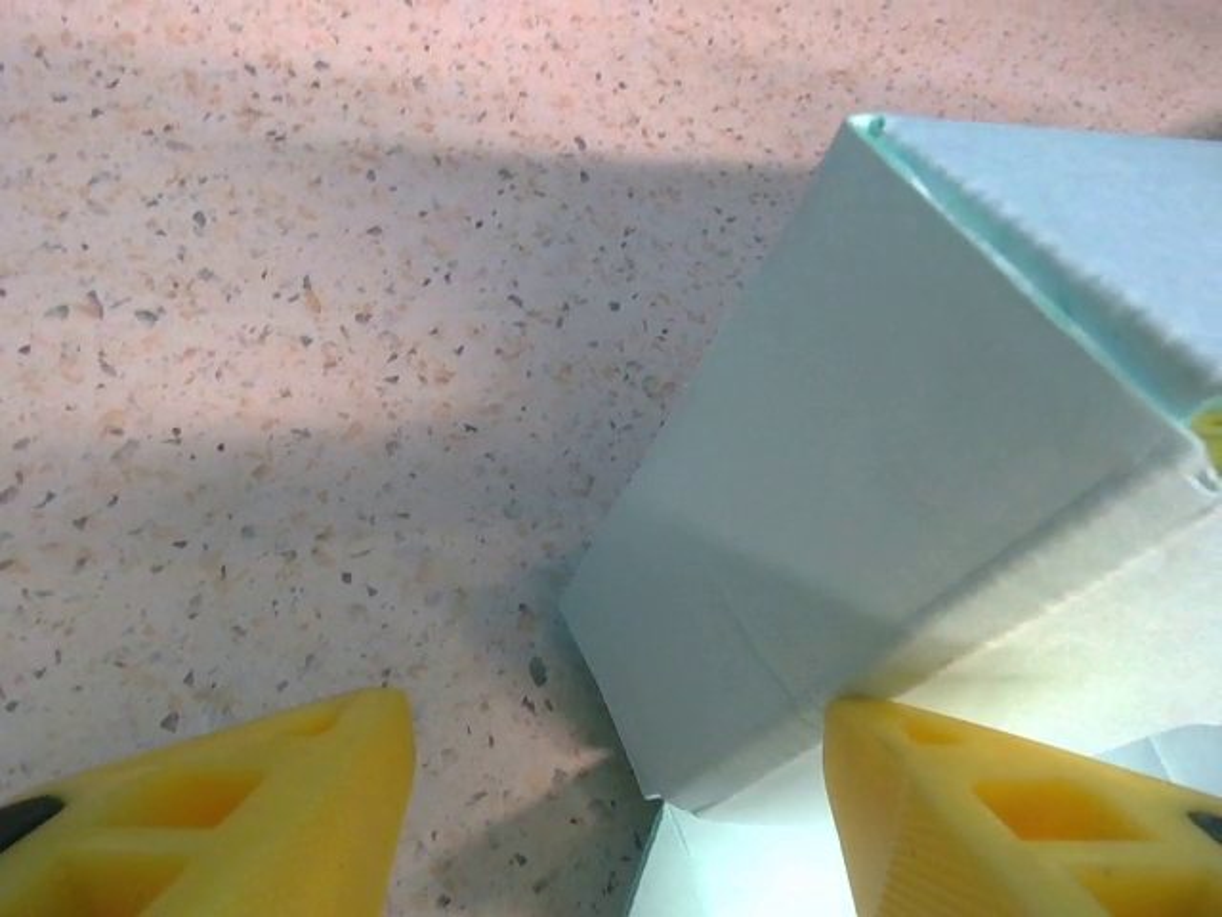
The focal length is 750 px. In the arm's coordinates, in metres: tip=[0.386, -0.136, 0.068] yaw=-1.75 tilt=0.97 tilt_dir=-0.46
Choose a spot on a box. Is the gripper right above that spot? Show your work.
Box: pixel (862, 478)
Spot straight below the gripper: (512, 756)
Gap right in the picture: about 0.014 m
Gap up in the picture: about 0.023 m
Picture right, in the arm's axes = (cos(yaw), sin(yaw)) = (cos(-1.75), sin(-1.75)) = (-0.178, -0.984)
Picture up, in the arm's axes = (-sin(yaw), cos(yaw)) = (0.984, -0.178)
Move = gap right * picture right + gap up * picture up = 0.014 * (-0.178, -0.984) + 0.023 * (0.984, -0.178) = (0.020, -0.018) m
Target = tip + move = (0.386, -0.136) + (0.020, -0.018) = (0.406, -0.154) m
Distance to move = sqrt(0.020^2 + (-0.018)^2) = 0.027 m
Lined up (within 0.02 m)? 0.027 >= 0.02, so no
